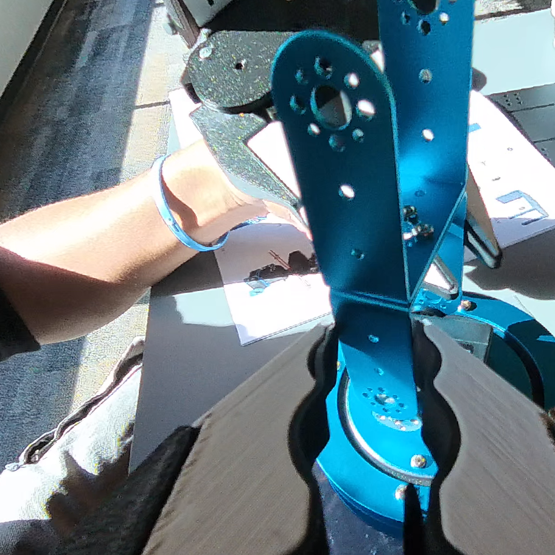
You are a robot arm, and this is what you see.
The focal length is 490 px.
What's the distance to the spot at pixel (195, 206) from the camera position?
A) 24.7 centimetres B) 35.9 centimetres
B)
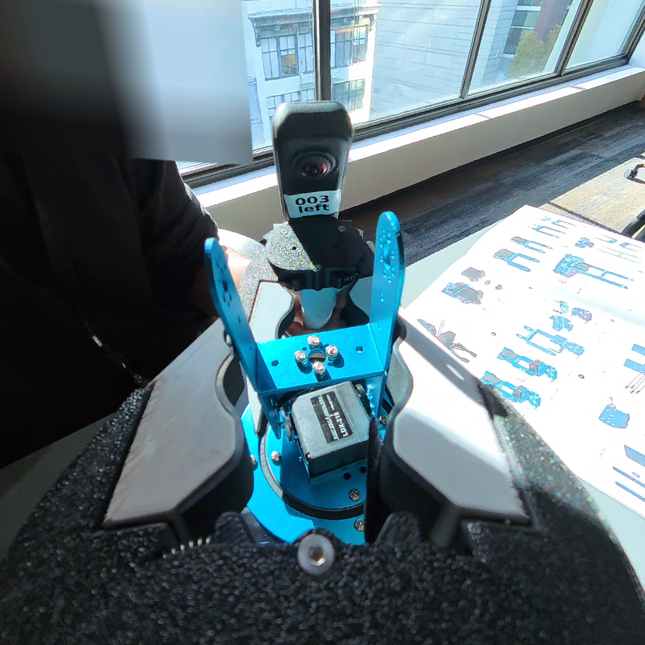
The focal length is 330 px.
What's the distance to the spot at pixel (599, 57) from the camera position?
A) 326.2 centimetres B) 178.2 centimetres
A)
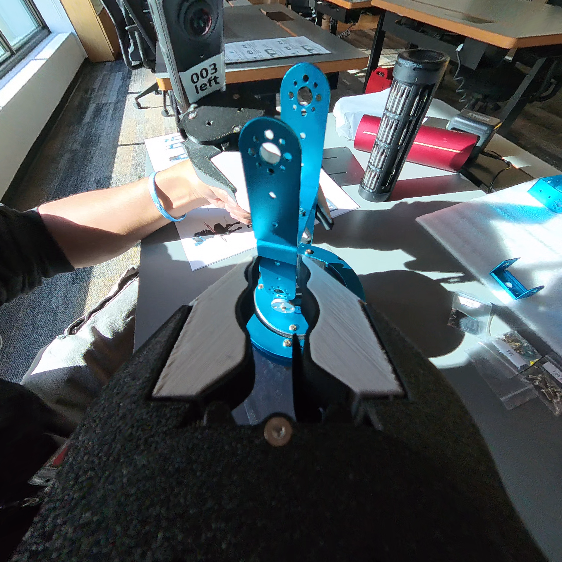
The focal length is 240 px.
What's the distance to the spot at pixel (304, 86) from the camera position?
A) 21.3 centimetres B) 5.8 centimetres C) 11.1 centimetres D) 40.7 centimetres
C)
